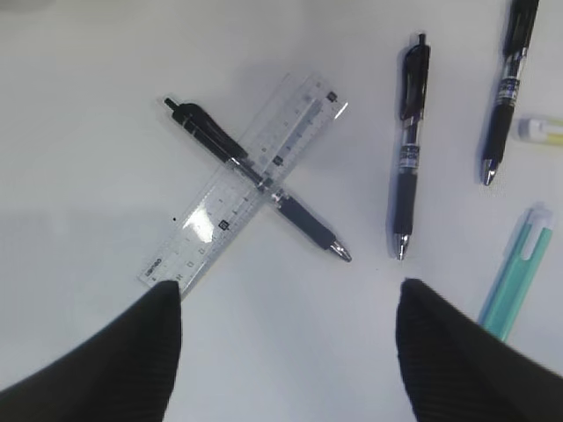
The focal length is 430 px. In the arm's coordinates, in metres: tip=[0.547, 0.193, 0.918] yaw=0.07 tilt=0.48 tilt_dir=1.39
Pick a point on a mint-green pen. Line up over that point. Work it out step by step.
Mint-green pen: pixel (503, 307)
Going straight down, the gripper lands at: (256, 271)
Gap right in the image ≈ 0.155 m
Gap up in the image ≈ -0.021 m
Image right, in the arm's axes = (cos(yaw), sin(yaw)) = (cos(0.07), sin(0.07)) = (0.998, 0.070)
Image up, in the arm's axes = (-sin(yaw), cos(yaw)) = (-0.070, 0.998)
Move = gap right * image right + gap up * image up = 0.155 * (0.998, 0.070) + (-0.021) * (-0.070, 0.998) = (0.156, -0.010) m
Goal = tip + move = (0.547, 0.193) + (0.156, -0.010) = (0.703, 0.183) m
Distance to move = sqrt(0.156^2 + (-0.010)^2) = 0.156 m
Lined up before moving (within 0.02 m)? 0.156 >= 0.02, so no
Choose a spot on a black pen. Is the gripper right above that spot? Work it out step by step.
Black pen: pixel (522, 13)
Going straight down, the gripper lands at: (256, 271)
Gap right in the image ≈ 0.177 m
Gap up in the image ≈ 0.173 m
Image right, in the arm's axes = (cos(yaw), sin(yaw)) = (cos(0.07), sin(0.07)) = (0.998, 0.070)
Image up, in the arm's axes = (-sin(yaw), cos(yaw)) = (-0.070, 0.998)
Move = gap right * image right + gap up * image up = 0.177 * (0.998, 0.070) + 0.173 * (-0.070, 0.998) = (0.165, 0.185) m
Goal = tip + move = (0.547, 0.193) + (0.165, 0.185) = (0.712, 0.378) m
Distance to move = sqrt(0.165^2 + 0.185^2) = 0.248 m
Lined up (within 0.02 m)? 0.248 >= 0.02, so no
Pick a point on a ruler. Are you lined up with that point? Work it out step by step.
Ruler: pixel (294, 116)
Going straight down, the gripper lands at: (256, 271)
Gap right in the image ≈ 0.022 m
Gap up in the image ≈ 0.096 m
Image right, in the arm's axes = (cos(yaw), sin(yaw)) = (cos(0.07), sin(0.07)) = (0.998, 0.070)
Image up, in the arm's axes = (-sin(yaw), cos(yaw)) = (-0.070, 0.998)
Move = gap right * image right + gap up * image up = 0.022 * (0.998, 0.070) + 0.096 * (-0.070, 0.998) = (0.015, 0.097) m
Goal = tip + move = (0.547, 0.193) + (0.015, 0.097) = (0.562, 0.290) m
Distance to move = sqrt(0.015^2 + 0.097^2) = 0.098 m
Lined up (within 0.02 m)? 0.098 >= 0.02, so no
